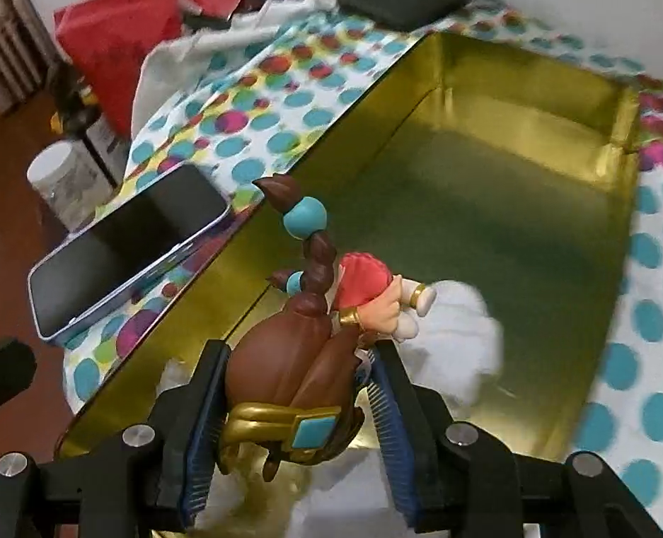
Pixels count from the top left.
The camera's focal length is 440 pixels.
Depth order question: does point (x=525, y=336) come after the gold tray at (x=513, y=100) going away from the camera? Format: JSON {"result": false}
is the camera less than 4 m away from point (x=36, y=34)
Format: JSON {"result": true}
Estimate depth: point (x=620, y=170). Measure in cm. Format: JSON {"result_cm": 23.4}
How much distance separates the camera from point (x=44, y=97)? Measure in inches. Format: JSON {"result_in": 74.5}
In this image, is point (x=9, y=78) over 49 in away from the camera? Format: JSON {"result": true}
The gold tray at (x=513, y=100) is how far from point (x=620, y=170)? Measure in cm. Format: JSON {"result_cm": 9.2}
